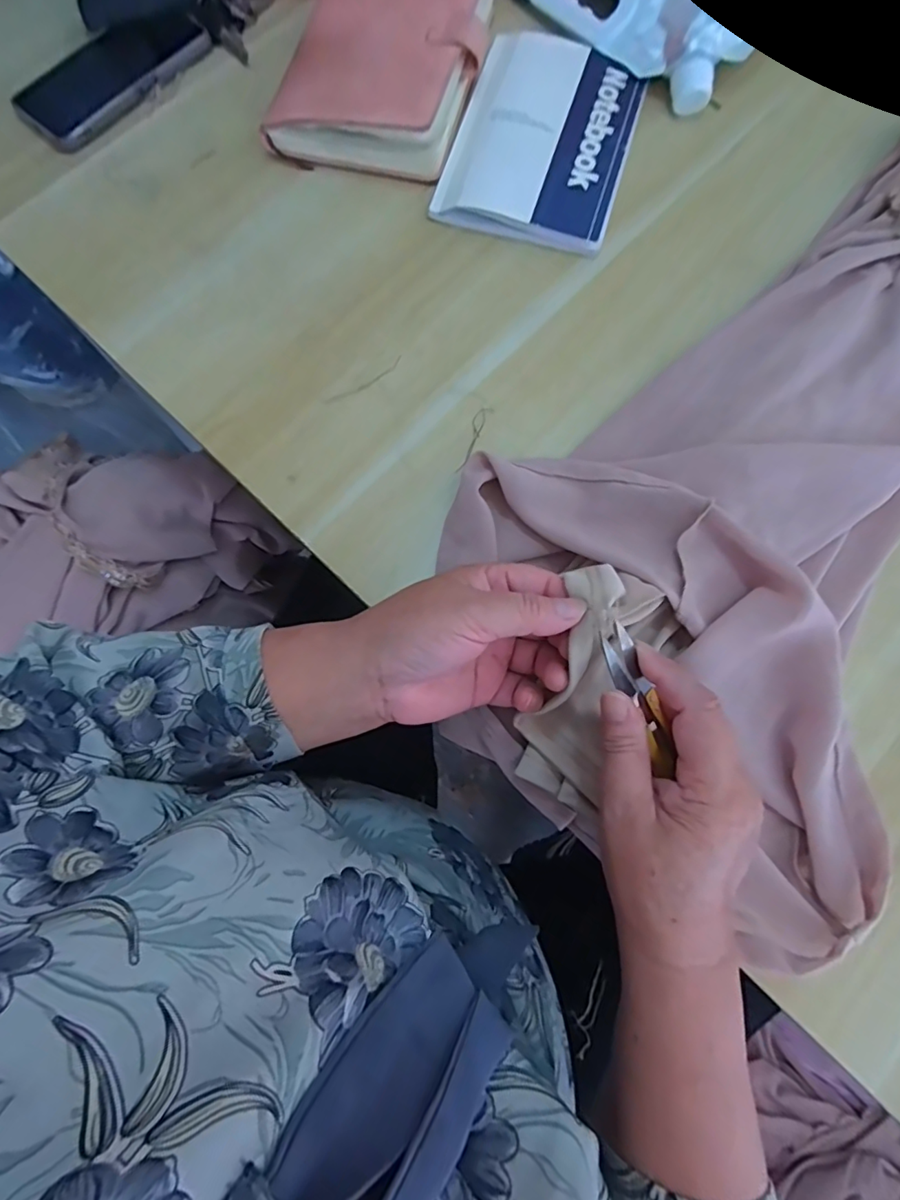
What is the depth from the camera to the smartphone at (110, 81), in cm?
46.6
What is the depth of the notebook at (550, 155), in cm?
43.9
